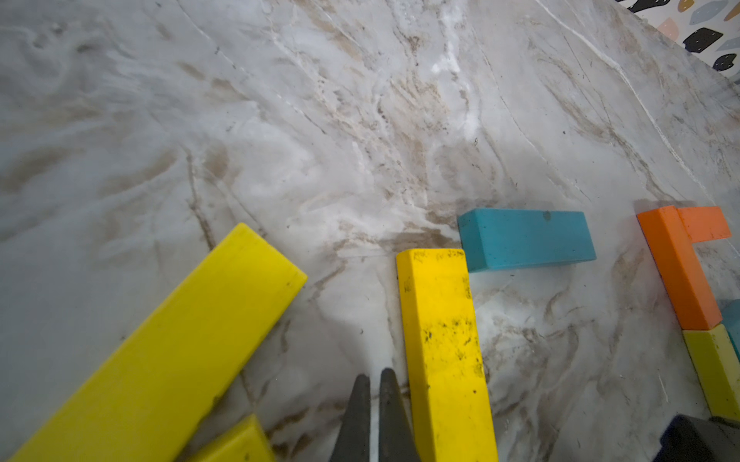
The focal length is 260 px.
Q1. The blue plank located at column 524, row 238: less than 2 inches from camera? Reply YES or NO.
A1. NO

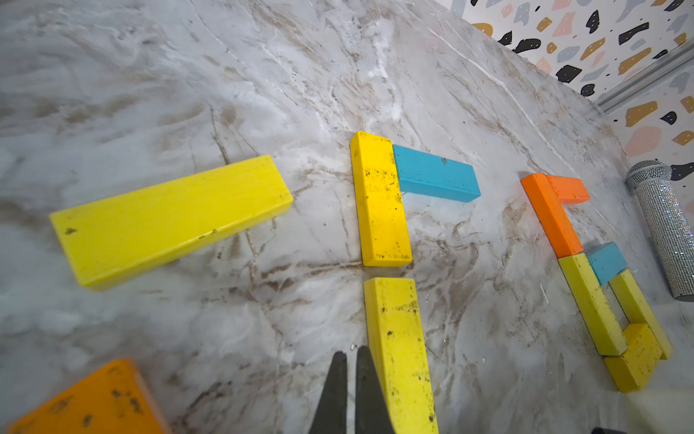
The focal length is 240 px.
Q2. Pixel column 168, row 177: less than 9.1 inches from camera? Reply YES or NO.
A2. YES

